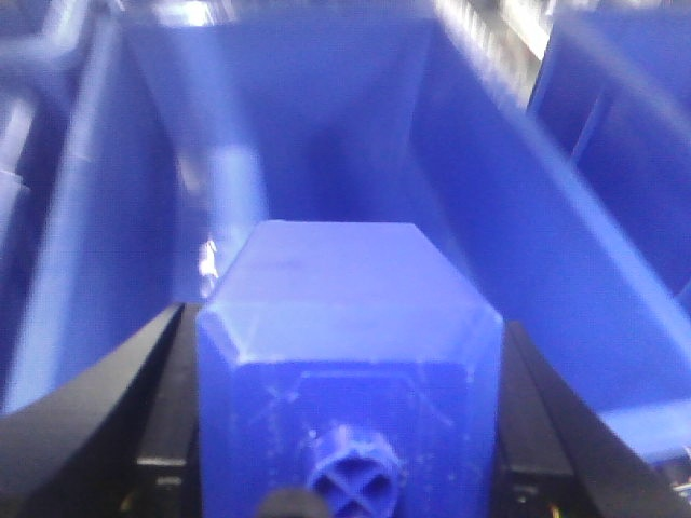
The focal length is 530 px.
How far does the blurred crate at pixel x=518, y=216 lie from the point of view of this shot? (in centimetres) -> Its depth is about 43.5 cm.
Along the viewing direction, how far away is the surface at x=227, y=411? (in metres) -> That's 0.071 m.
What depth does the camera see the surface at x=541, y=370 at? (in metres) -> Roughly 0.094 m.
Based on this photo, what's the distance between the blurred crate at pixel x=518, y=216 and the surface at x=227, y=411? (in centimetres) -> approx 40.2 cm
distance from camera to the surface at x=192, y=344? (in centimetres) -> It's 10.0 cm away.
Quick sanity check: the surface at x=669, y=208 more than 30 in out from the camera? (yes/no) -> No.
